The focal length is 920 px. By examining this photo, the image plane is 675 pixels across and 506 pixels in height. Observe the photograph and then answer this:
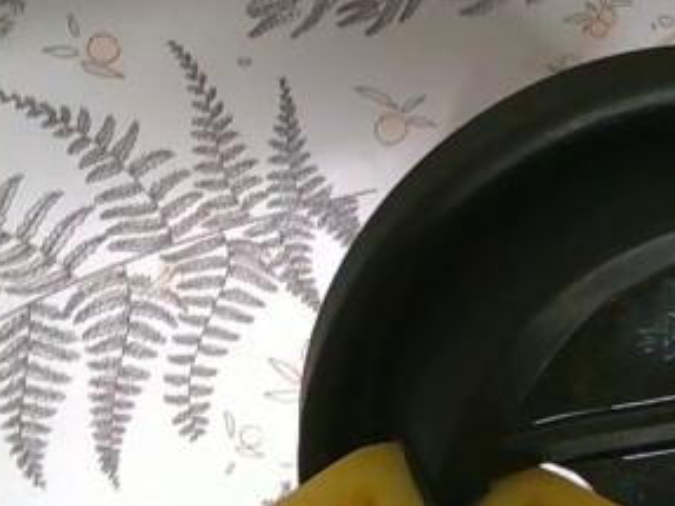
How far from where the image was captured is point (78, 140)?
8.96 inches

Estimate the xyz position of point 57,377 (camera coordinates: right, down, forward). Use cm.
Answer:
(-6.8, 3.0, 23.7)

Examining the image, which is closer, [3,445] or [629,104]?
[629,104]

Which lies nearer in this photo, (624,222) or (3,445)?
(624,222)

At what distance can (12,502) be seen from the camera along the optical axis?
0.792ft

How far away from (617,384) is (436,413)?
0.73 inches

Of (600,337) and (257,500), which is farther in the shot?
(257,500)

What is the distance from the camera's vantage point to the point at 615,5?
23.9 cm

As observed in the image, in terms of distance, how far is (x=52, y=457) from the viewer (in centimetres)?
24.1

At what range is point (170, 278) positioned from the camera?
237 millimetres

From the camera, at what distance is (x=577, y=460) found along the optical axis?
0.090 meters

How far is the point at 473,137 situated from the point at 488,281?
0.047 feet

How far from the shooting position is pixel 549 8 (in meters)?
0.237

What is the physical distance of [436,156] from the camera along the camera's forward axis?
0.091 m

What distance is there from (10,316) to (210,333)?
0.048 m

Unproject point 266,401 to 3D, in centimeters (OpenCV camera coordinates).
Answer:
(-1.8, 3.8, 24.6)

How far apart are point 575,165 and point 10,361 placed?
18.3 cm

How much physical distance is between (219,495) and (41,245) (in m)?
0.079

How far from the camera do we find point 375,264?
0.298 feet

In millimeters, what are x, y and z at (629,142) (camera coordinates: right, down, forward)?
(29, -11, 88)

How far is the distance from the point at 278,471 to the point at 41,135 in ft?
0.344
